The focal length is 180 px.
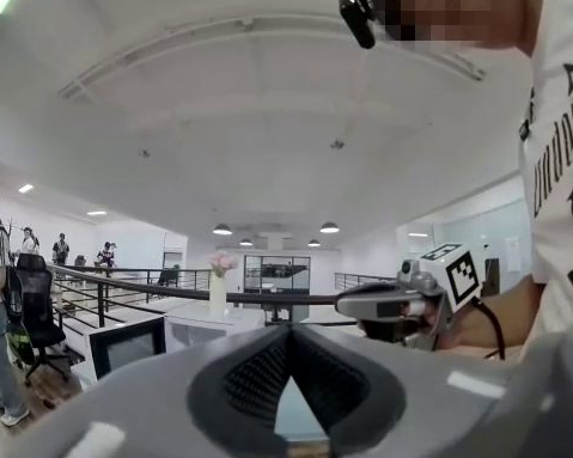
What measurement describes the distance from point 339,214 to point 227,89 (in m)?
4.849

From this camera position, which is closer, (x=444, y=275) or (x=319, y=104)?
(x=444, y=275)

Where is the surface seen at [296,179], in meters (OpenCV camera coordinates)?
(0.236, -1.211, 4.370)

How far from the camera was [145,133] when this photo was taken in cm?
260.4

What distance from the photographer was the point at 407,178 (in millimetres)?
3082

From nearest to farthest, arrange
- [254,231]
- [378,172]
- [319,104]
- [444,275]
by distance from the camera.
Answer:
1. [444,275]
2. [319,104]
3. [378,172]
4. [254,231]

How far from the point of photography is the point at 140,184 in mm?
3246

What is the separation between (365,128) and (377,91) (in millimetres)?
733

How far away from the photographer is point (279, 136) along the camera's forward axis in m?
3.096

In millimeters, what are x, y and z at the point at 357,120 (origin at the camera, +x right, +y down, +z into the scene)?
(1153, -1797, 2633)

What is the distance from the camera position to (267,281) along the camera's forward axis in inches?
296.94

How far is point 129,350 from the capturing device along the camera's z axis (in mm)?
458

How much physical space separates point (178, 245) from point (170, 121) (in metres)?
4.516

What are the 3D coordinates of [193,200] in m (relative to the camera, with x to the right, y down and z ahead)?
(-2.823, -0.895, 5.096)

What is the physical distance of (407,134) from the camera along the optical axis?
2.734 m

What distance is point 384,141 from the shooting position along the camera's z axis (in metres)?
2.999

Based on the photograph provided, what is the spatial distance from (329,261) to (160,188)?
648.7 cm

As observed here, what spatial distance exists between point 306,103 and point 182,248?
5.803 metres

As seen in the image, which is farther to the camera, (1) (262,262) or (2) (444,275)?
(1) (262,262)

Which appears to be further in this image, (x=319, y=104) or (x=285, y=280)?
(x=285, y=280)

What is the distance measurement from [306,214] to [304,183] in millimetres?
1756

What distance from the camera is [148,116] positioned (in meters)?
2.288

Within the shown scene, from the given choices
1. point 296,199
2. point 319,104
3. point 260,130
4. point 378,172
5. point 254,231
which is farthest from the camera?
point 254,231
